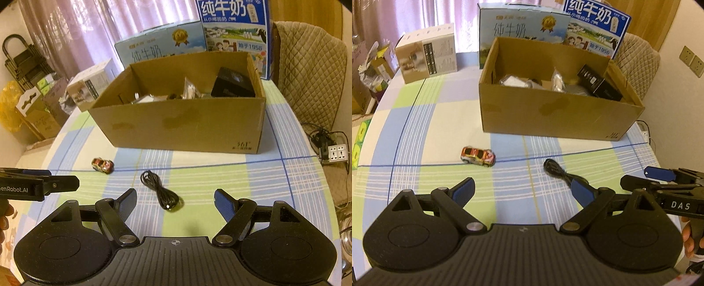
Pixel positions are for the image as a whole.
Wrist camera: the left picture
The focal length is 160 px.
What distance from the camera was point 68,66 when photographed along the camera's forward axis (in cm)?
129.6

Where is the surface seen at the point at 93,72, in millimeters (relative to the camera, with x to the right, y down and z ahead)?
(-288, -282, 480)

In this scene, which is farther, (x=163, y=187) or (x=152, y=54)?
(x=152, y=54)

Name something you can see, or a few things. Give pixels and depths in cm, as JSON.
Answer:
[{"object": "box", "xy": [187, 130], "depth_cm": 28.1}]

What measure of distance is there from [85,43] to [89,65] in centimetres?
25.2

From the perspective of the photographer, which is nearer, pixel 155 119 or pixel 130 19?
pixel 155 119

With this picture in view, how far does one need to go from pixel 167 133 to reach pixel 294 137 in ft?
0.889

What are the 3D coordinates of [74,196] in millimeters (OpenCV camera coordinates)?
(-242, 105, 330)

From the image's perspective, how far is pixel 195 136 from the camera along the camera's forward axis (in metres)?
0.290

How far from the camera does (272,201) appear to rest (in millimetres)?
226

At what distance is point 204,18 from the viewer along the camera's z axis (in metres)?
0.384

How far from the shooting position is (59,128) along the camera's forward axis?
1.024 m

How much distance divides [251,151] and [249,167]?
32 millimetres

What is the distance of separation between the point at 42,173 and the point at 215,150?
306 millimetres

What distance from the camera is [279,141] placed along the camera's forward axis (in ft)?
0.953

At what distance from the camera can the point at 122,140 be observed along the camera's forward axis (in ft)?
1.192

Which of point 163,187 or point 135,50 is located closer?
point 163,187

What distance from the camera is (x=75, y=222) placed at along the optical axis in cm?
6.1
